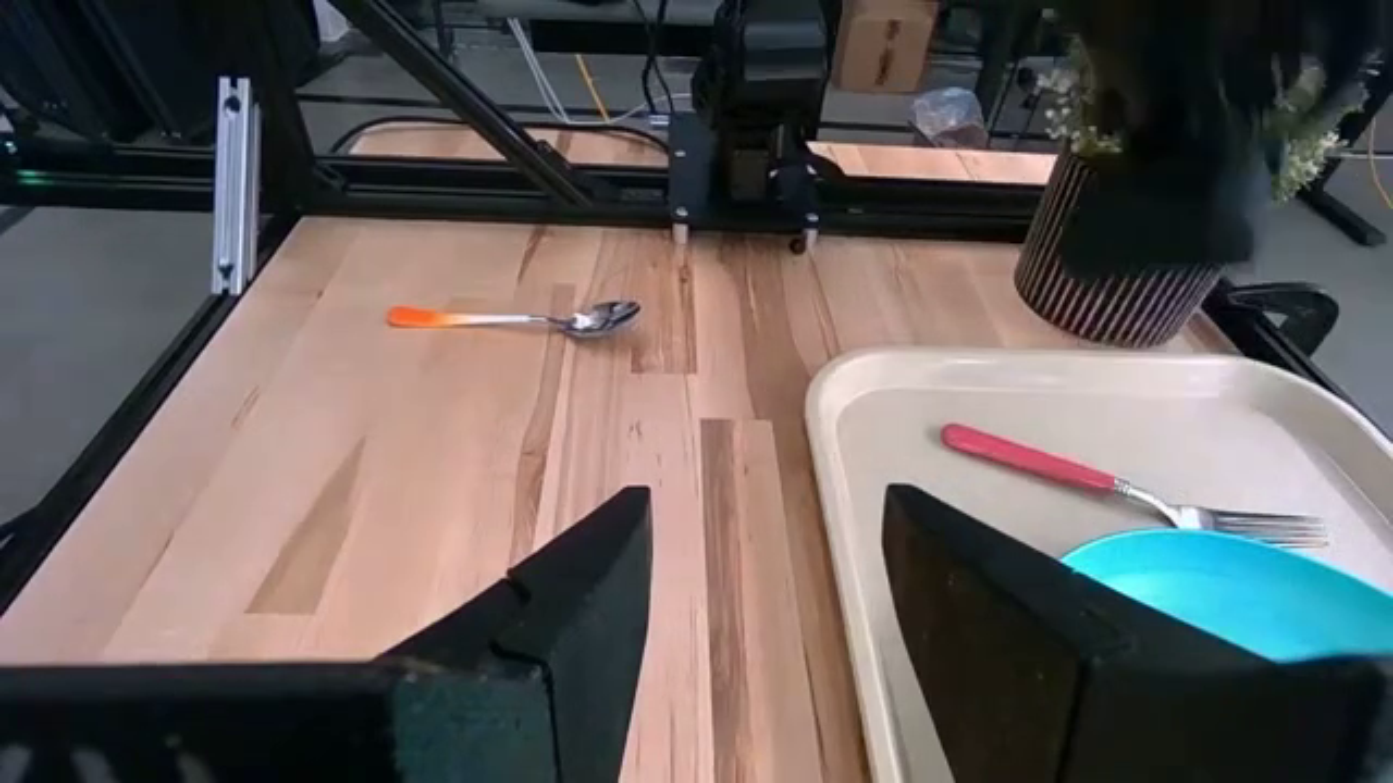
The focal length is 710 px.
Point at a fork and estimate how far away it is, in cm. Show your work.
Pixel: (980, 446)
Edges: (942, 442), (1325, 543)
Apparent span = √((1325 - 942)² + (543 - 442)²) = 396 px
Physical span ≈ 21.3 cm
Depth = focal length · physical span / apparent span = 710 · 21.3 / 396 = 38.2 cm
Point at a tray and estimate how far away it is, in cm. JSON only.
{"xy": [1211, 427], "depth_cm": 45.0}
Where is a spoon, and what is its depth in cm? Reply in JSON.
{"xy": [606, 316], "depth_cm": 46.9}
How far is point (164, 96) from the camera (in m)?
2.112
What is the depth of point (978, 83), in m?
3.118
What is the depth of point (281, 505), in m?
0.358
